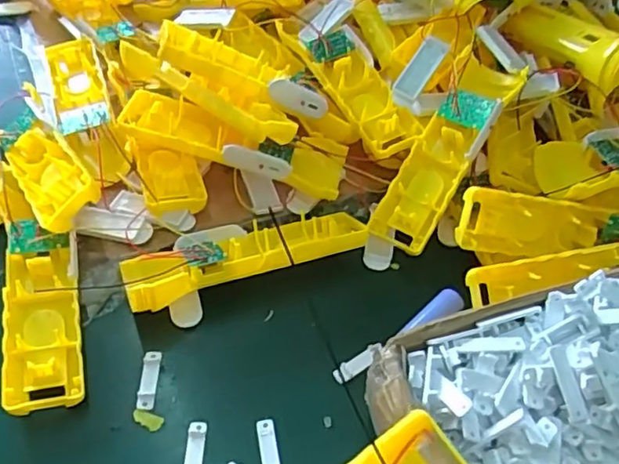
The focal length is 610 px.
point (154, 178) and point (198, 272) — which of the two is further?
point (154, 178)

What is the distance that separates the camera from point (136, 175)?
451 millimetres

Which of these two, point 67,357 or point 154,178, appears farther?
point 154,178

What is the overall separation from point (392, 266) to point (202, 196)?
0.475 feet

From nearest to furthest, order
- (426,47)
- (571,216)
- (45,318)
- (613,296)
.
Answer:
(613,296), (45,318), (571,216), (426,47)

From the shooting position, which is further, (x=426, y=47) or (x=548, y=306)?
(x=426, y=47)

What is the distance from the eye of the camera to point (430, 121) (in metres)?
0.455

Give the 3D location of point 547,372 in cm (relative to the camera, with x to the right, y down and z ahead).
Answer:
(12.1, 7.1, 31.0)

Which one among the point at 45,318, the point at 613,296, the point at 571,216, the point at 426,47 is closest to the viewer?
the point at 613,296

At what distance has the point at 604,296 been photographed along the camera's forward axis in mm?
337

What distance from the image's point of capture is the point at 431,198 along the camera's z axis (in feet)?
1.414

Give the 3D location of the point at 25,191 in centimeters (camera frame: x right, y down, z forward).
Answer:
(-19.3, -2.7, 41.5)

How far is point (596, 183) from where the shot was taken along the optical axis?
42.4 centimetres

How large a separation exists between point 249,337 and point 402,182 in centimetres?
15.5

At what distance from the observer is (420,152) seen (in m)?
0.445

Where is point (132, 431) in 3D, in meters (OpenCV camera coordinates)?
(-0.101, 0.114, 0.351)

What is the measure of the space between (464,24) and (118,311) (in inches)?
13.81

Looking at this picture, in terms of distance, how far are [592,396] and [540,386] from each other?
2.5cm

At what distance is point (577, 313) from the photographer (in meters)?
0.323

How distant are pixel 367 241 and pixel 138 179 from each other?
0.572 feet

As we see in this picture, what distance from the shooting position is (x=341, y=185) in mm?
487

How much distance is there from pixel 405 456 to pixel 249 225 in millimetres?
246

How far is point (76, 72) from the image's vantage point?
1.755ft
